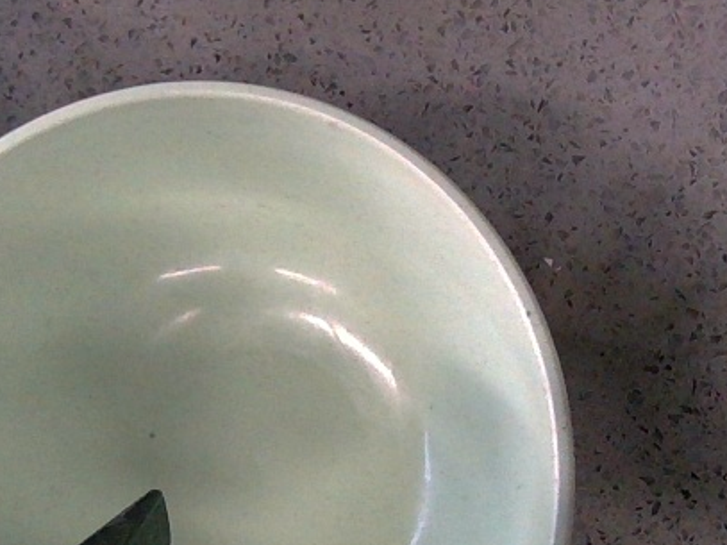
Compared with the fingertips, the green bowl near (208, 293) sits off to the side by five centimetres left.
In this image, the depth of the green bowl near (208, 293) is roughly seventeen centimetres.
